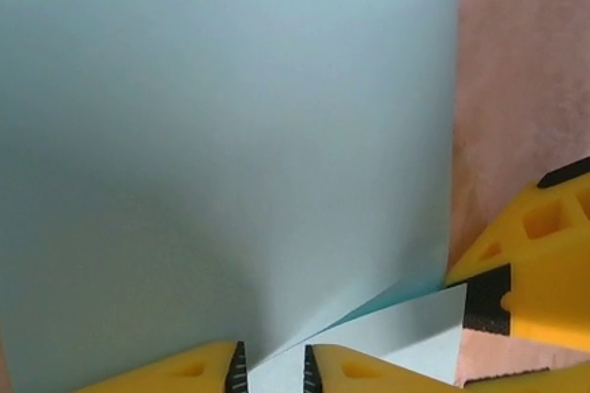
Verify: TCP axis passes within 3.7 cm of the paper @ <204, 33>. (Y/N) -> N
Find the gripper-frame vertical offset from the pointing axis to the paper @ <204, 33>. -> up: 0.056 m
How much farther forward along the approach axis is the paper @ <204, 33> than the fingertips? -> 0.011 m
